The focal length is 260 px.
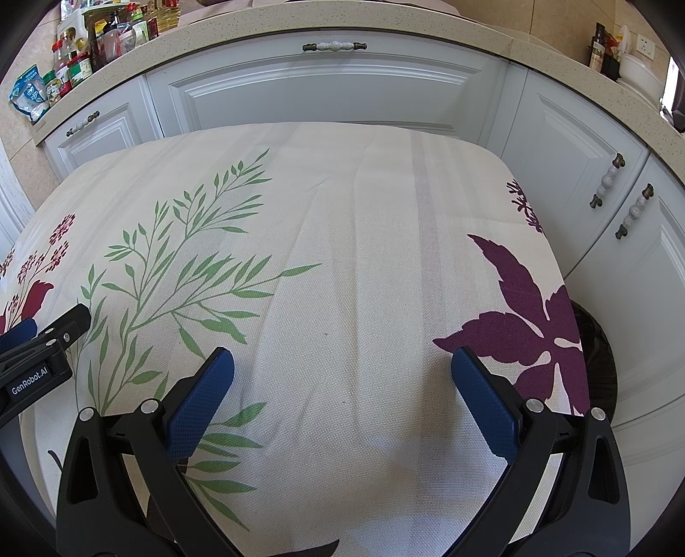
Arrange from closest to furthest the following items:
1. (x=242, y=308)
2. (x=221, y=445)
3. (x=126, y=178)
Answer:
(x=221, y=445) < (x=242, y=308) < (x=126, y=178)

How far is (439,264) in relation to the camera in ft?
0.464

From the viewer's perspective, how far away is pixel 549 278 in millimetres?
137

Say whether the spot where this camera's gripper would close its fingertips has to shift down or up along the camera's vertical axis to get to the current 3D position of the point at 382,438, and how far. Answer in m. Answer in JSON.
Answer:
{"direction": "down", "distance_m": 0.028}

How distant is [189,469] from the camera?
0.250 ft

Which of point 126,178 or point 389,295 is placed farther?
point 126,178

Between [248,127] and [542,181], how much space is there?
56.4 centimetres

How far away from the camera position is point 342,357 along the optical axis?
11.1cm

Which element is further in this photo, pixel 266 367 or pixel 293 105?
pixel 293 105

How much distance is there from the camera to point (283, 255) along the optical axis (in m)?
0.145

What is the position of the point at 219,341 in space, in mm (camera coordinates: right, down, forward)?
(-60, 31, 114)

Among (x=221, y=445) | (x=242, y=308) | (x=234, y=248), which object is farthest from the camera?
(x=234, y=248)

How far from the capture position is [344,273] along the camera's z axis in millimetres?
138

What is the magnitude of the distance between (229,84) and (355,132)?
1.168 feet

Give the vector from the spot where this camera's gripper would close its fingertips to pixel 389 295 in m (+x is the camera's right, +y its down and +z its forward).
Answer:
(0.021, -0.027, 0.000)

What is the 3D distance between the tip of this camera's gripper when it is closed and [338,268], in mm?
42

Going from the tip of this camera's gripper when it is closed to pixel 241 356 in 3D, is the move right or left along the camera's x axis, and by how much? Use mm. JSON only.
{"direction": "left", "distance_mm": 48}

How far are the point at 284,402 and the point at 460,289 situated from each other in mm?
103

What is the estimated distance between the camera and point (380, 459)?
0.085 m

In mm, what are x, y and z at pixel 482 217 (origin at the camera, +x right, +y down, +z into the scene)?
(99, -42, 168)

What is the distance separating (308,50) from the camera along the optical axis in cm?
35.6

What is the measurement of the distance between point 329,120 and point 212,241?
18.09 inches

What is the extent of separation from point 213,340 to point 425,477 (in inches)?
4.43

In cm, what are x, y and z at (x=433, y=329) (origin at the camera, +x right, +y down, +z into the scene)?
(4.2, 2.5, 11.9)

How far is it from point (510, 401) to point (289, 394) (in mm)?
85

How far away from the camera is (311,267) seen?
0.459ft
